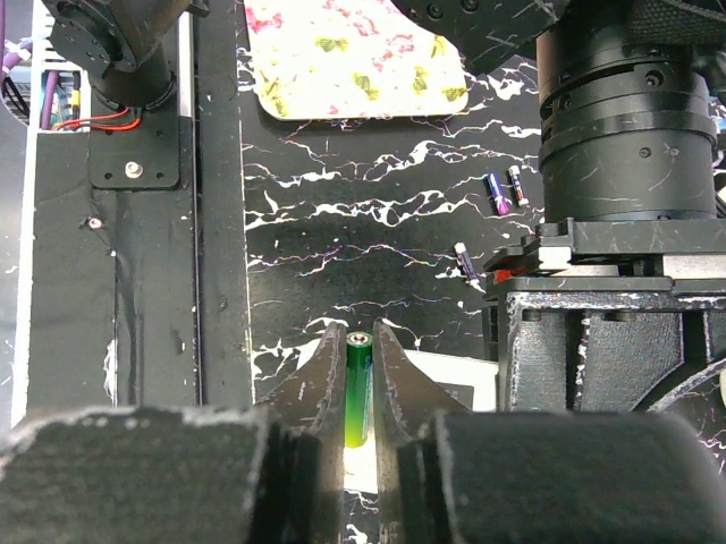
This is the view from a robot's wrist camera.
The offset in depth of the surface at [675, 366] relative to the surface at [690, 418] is -12.3 in.
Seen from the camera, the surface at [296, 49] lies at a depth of 17.3 in.
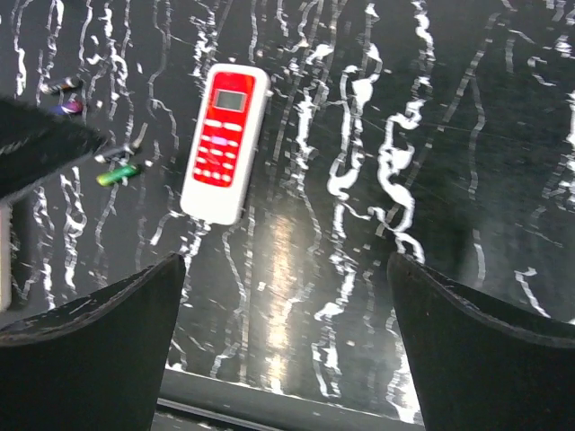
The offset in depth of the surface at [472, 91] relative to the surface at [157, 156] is -3.4 in.
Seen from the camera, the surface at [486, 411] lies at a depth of 3.0 in.
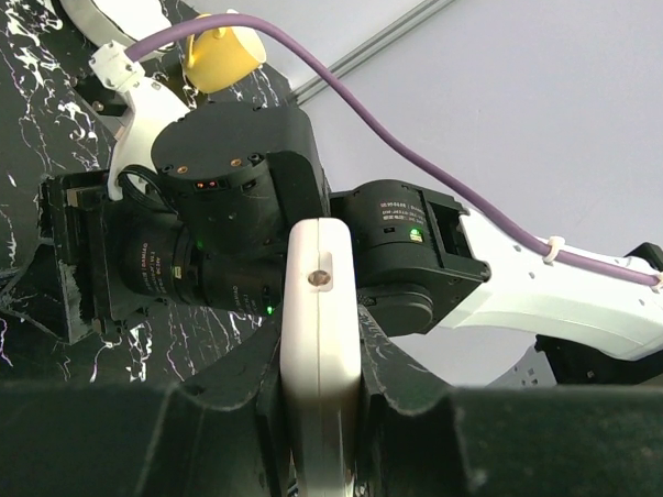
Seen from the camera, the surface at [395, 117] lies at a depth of 37.5 in.
